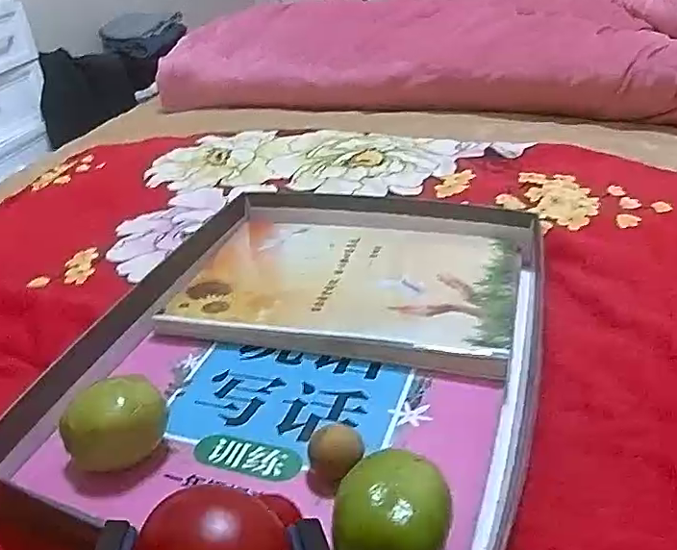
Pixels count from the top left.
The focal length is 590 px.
Q: For this image, determine the depth of the surface at (x=147, y=393).
A: 24.5 cm, roughly.
Q: Which has the lower depth value, the surface at (x=315, y=416) or the surface at (x=88, y=414)?
A: It's the surface at (x=88, y=414).
Q: What's the z-distance of the surface at (x=18, y=379) from the camera?
A: Roughly 33.7 cm.
Q: The surface at (x=96, y=103) farther than the surface at (x=422, y=421) by?
A: Around 137.5 cm, I think.
Q: Guess how far the surface at (x=470, y=457) is from the lens.
A: Close to 24.5 cm.
Q: Say how far the surface at (x=422, y=421) is from the surface at (x=88, y=414).
A: I'd say 15.1 cm.
